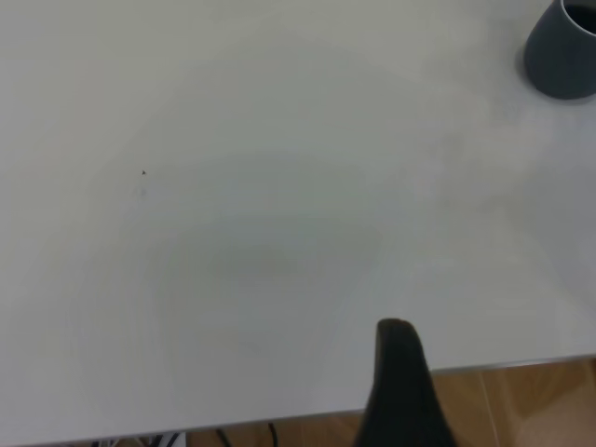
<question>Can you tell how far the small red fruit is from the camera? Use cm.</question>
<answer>not in frame</answer>
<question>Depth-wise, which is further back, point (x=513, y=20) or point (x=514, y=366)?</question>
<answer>point (x=513, y=20)</answer>
